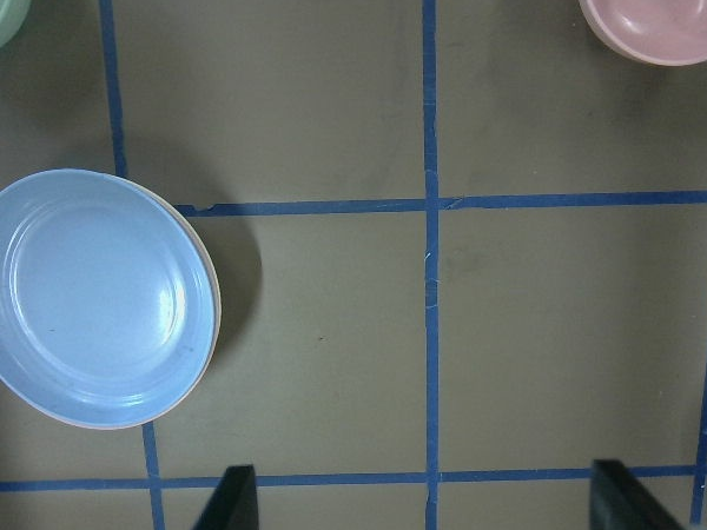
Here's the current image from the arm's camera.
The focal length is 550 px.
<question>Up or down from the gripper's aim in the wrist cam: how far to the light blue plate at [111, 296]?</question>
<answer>up 0.4 inches</answer>
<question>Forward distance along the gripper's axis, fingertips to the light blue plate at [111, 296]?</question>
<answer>11.3 inches</answer>
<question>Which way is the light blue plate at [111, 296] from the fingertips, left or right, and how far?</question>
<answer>left 9.1 inches</answer>
